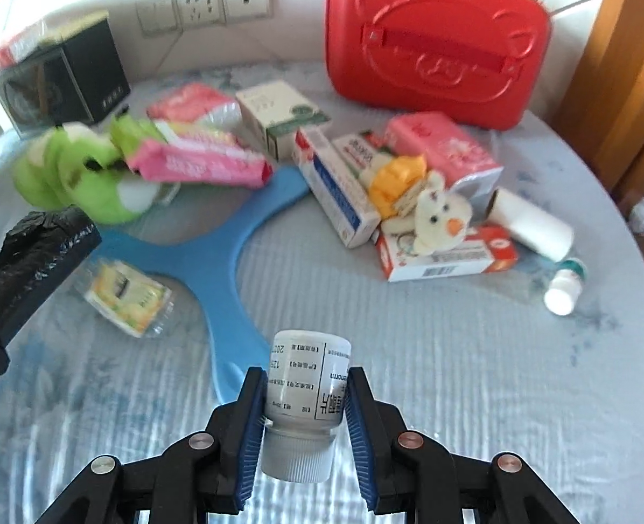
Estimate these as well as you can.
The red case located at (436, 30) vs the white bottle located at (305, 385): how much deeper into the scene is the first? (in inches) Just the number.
8.5
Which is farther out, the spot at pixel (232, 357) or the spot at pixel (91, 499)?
spot at pixel (232, 357)
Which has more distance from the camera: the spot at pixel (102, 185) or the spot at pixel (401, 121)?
spot at pixel (401, 121)
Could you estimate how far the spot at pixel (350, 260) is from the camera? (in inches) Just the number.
12.1
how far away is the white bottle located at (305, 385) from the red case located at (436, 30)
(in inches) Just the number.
16.5
